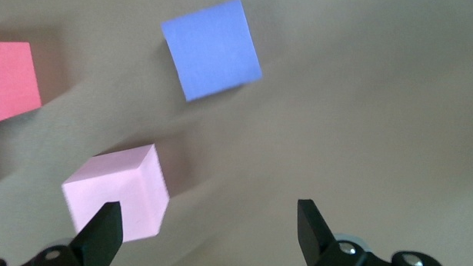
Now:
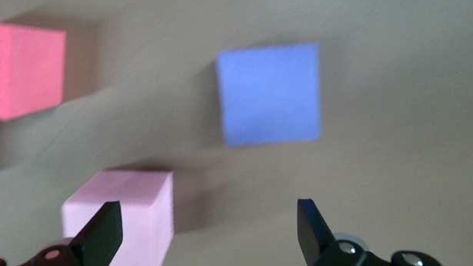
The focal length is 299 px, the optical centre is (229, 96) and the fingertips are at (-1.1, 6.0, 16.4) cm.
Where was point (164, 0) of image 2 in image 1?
out of view
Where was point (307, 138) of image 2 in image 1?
[253, 78]
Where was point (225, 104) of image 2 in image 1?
[178, 65]
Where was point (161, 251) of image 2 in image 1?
[158, 209]
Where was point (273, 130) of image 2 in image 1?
[223, 78]
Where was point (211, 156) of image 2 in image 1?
[184, 121]
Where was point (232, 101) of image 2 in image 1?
[183, 62]
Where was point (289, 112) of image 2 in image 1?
[233, 59]
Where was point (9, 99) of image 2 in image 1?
out of view
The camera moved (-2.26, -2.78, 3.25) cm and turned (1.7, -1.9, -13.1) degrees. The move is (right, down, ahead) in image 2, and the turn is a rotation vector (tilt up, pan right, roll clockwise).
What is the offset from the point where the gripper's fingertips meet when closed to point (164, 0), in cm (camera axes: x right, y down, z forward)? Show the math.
Match in image 1: out of view, so can't triangulate
Estimated depth ≈ 23.6 cm
Right of the camera = (x − centre x) × depth / focal length = (164 − 229) × 23.6 / 299 = -5.1 cm
Down from the camera = (y − centre y) × depth / focal length = (0 − 96) × 23.6 / 299 = -7.6 cm
From the fingertips = (right, down, depth) − fingertips = (-5.1, -7.6, 23.6) − (-1.1, 6.0, 16.4) = (-4.0, -13.6, 7.2) cm
Would the fingertips close on that exact spot? no
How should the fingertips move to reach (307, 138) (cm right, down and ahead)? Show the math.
Match in image 1: (253, 78)
Lens distortion: small
Without the rotation = (253, 78) rotated by (-1.7, 1.9, 13.1) degrees = (265, 94)
Shift in y = 94 − 138 = -44 px
Pixels from centre = 94 − 96 = -2 px
Depth = (focal length × move down − pixels from centre × move ahead) / shift = (299 × (-2.78) − (-2) × 3.25) / (-44) = (-831.22 − (-6.5)) / (-44) = -824.72 / (-44) = 18.7 cm
Right of the camera = (x − centre x) × depth / focal length = (307 − 229) × 18.7 / 299 = 4.9 cm
Down from the camera = (y − centre y) × depth / focal length = (138 − 96) × 18.7 / 299 = 2.6 cm
From the fingertips = (right, down, depth) − fingertips = (4.9, 2.6, 18.7) − (-1.1, 6.0, 16.4) = (6.0, -3.4, 2.3) cm
Would the fingertips close on that exact spot? no
